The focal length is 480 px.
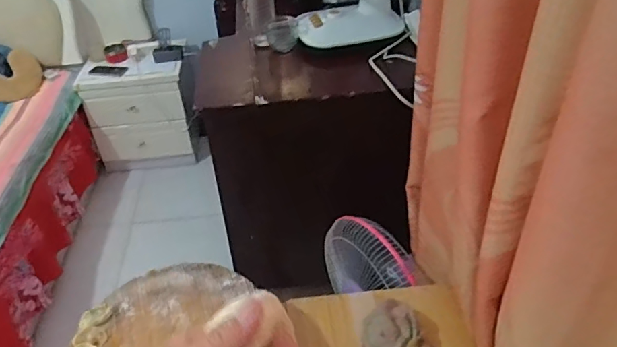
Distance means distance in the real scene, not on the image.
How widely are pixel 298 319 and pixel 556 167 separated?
1.818 feet

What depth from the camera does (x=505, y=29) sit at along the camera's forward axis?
58.8 cm

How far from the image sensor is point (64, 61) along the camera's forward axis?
2073mm

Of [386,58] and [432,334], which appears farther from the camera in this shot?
[386,58]

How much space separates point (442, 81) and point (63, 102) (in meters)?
1.640

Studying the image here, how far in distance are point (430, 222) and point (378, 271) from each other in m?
0.181

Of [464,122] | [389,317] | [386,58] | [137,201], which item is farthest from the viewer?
[137,201]

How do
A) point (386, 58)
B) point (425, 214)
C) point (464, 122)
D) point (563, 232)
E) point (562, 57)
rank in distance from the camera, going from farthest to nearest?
1. point (386, 58)
2. point (425, 214)
3. point (464, 122)
4. point (563, 232)
5. point (562, 57)

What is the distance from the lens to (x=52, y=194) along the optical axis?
5.701 ft

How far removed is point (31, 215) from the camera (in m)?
1.588

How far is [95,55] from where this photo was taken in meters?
2.068

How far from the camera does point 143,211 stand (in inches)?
77.48

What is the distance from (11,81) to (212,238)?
1.105 metres

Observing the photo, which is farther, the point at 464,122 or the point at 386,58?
the point at 386,58

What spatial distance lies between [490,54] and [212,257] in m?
1.295

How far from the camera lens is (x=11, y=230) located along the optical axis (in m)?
1.460

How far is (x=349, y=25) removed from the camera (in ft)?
4.320

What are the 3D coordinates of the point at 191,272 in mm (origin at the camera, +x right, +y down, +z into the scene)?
(-237, 199, 962)

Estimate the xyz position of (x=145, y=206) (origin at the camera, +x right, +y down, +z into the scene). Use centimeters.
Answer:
(-68.4, 13.9, 197.6)

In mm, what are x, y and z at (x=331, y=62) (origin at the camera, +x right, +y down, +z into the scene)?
(59, -294, 1288)

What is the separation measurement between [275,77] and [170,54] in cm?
92.6

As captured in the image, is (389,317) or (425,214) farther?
(425,214)

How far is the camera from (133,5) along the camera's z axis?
2.192 m
